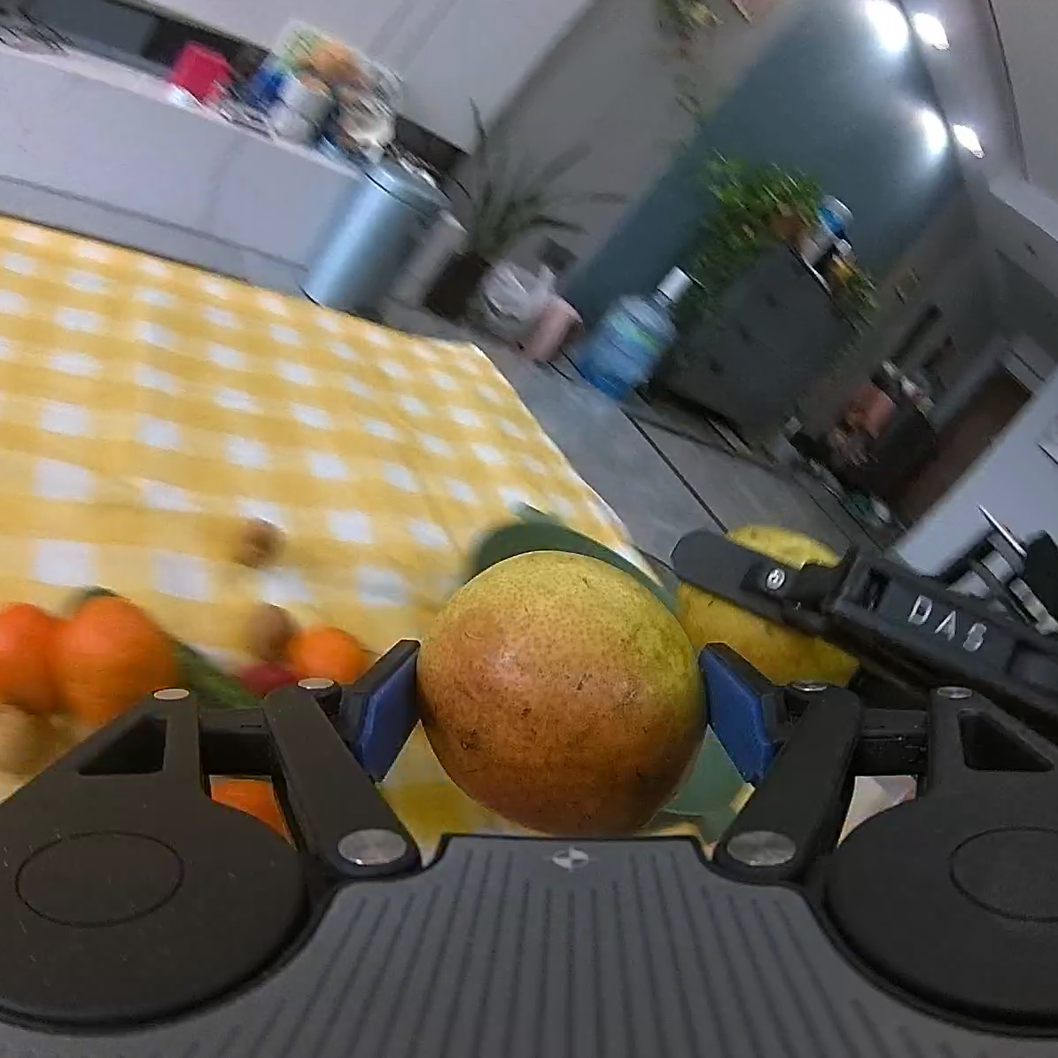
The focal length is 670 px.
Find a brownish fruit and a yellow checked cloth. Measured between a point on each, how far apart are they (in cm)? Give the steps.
Brownish fruit: pixel (558, 680), depth ≈ 11.3 cm
Yellow checked cloth: pixel (76, 412), depth ≈ 29.8 cm
Gap in the image plane ≈ 28.9 cm
Depth gap = 29.8 − 11.3 = 18.5 cm
Straight-line distance = √(gap in the image plane² + depth gap²) = √(28.9² + 18.5²) = 34.3 cm
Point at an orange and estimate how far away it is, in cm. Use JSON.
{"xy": [111, 651], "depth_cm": 16.9}
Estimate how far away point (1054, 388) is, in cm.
353.0
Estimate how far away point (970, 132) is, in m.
2.933
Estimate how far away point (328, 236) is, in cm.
157.1
